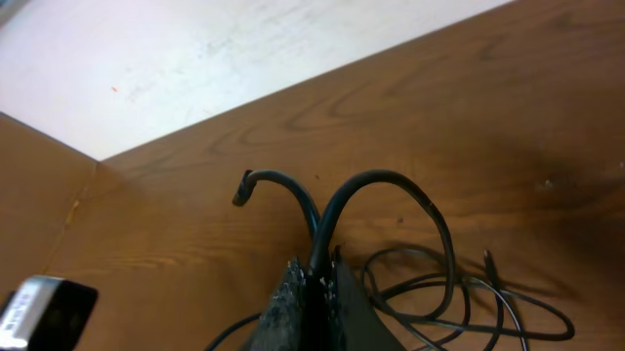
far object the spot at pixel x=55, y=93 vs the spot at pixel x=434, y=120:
spot at pixel x=55, y=93
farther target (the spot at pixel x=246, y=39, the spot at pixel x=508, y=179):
spot at pixel x=246, y=39
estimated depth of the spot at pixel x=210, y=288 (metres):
0.498
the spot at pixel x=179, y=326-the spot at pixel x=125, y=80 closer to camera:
spot at pixel x=179, y=326
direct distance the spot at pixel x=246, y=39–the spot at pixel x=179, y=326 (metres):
0.493
